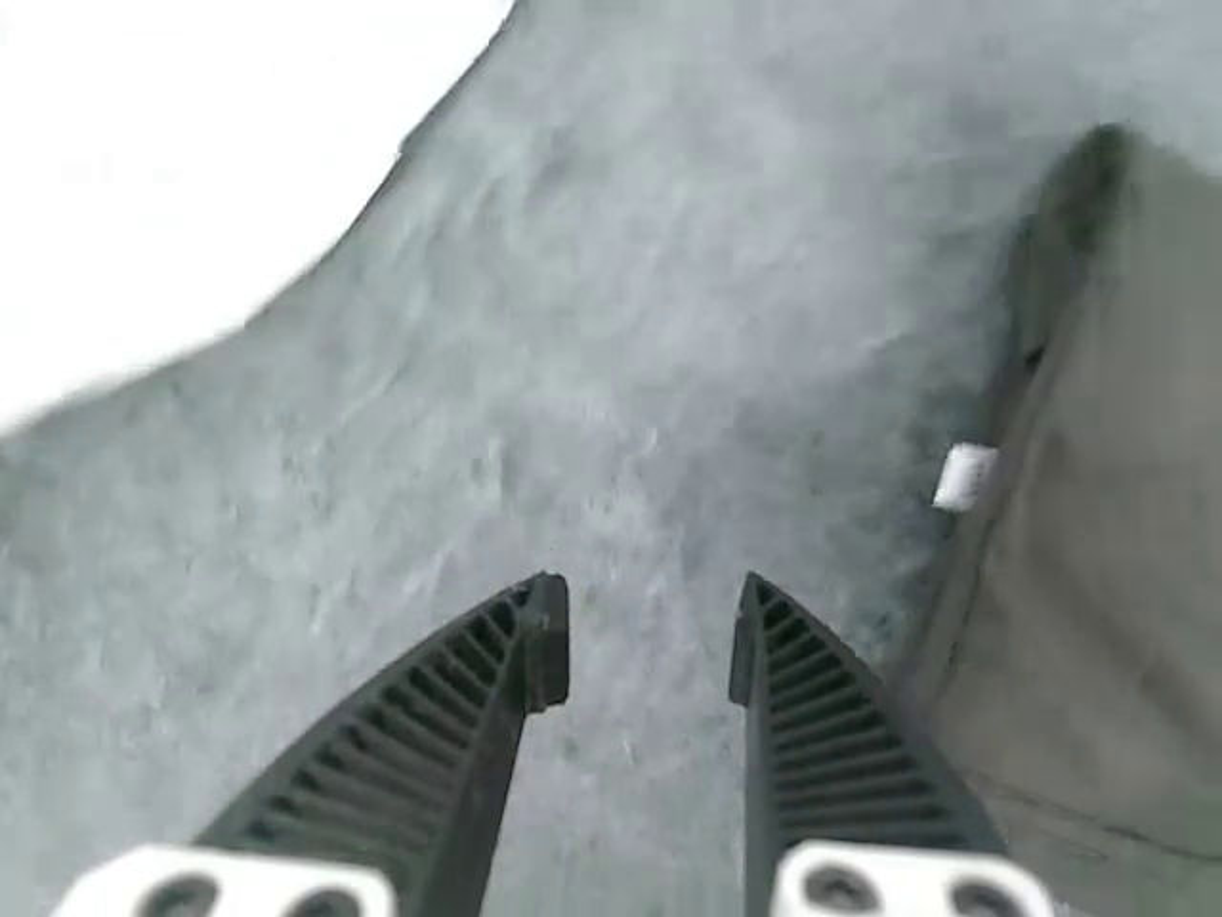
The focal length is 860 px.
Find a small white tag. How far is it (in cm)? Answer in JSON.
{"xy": [965, 476], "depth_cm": 20.0}
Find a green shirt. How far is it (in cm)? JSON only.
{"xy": [1127, 575], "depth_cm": 19.5}
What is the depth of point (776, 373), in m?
0.20
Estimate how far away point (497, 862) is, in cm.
20.1
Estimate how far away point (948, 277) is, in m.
0.21
